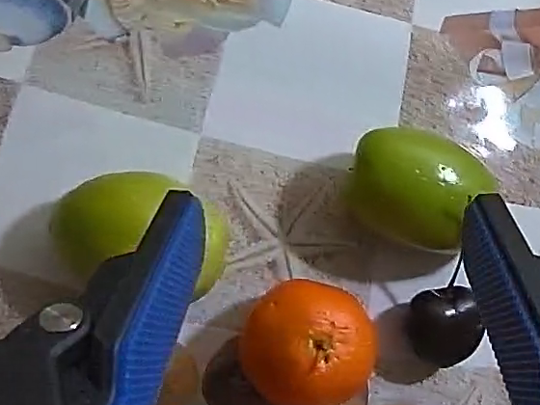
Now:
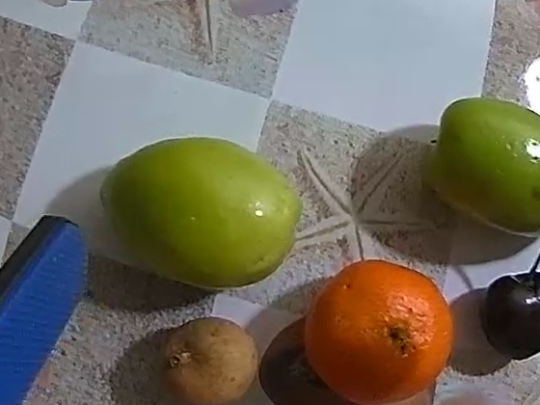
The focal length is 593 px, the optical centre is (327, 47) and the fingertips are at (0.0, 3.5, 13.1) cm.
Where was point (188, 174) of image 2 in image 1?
[126, 204]
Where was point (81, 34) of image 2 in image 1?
[26, 77]
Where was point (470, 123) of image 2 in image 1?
[381, 151]
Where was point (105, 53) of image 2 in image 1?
[48, 95]
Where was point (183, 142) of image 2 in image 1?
[121, 175]
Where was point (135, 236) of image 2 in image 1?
[81, 264]
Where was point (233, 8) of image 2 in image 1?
[165, 50]
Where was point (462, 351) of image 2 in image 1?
[389, 361]
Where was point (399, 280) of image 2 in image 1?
[322, 296]
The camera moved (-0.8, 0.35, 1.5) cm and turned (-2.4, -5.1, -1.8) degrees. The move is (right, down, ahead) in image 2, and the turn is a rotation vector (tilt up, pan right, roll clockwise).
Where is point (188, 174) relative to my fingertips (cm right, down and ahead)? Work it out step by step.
Same point in image 1: (126, 204)
Lens distortion: too large to triangulate
Estimated depth ≈ 13.7 cm
Right of the camera = (x − centre x) × depth / focal length = (188 − 327) × 13.7 / 593 = -3.2 cm
Down from the camera = (y − centre y) × depth / focal length = (174 − 47) × 13.7 / 593 = 2.9 cm
From the fingertips = (right, down, depth) − fingertips = (-3.2, 2.9, 13.7) − (0.0, 3.5, 13.1) = (-3.2, -0.6, 0.6) cm
Between the fingers? maybe
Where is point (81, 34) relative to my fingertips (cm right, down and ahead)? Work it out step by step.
Same point in image 1: (26, 77)
Lens distortion: too large to triangulate
Estimated depth ≈ 17.9 cm
Right of the camera ≈ -7.9 cm
Down from the camera ≈ -0.4 cm
From the fingertips = (right, down, depth) − fingertips = (-7.9, -0.4, 17.9) − (0.0, 3.5, 13.1) = (-7.9, -3.9, 4.8) cm
Between the fingers? no
